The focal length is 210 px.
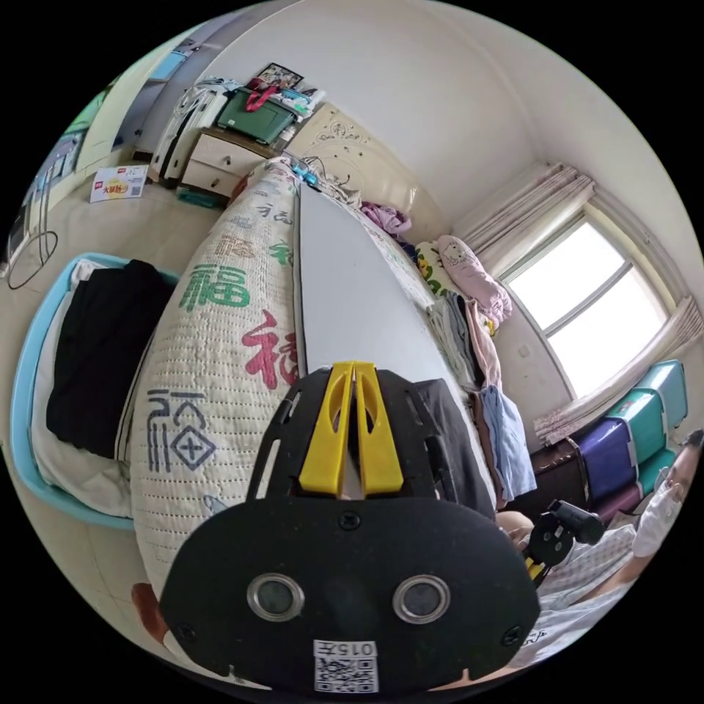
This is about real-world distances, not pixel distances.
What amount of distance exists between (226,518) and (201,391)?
0.155 meters

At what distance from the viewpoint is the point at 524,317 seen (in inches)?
59.34

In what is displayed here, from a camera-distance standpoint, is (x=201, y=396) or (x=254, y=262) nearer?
(x=201, y=396)

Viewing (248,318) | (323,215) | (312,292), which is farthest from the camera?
(323,215)

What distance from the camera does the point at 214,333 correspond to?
193 millimetres

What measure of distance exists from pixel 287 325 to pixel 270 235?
280mm

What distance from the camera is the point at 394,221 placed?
1619 mm

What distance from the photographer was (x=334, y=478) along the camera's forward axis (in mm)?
61

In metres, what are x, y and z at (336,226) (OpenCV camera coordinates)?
(-0.070, -0.524, 0.718)

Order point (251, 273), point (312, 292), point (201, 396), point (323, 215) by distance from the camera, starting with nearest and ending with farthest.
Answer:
point (201, 396) → point (251, 273) → point (312, 292) → point (323, 215)

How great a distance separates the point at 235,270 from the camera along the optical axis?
268 mm

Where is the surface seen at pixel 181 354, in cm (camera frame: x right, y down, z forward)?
(-17.2, -0.4, 16.1)

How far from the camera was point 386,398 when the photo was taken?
9.3 centimetres

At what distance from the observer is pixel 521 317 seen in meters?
1.530

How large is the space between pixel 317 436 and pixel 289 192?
0.959 metres

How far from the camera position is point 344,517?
1.83 inches

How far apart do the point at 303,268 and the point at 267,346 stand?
20.5 cm

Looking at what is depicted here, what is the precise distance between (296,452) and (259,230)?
0.484 m

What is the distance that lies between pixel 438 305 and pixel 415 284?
0.353 metres

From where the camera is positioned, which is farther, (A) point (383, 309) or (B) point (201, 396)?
(A) point (383, 309)

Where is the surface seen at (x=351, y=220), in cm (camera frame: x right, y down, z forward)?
(-1.7, -77.1, 100.1)

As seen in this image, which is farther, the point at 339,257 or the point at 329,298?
the point at 339,257

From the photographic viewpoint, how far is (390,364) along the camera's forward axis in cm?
38.0
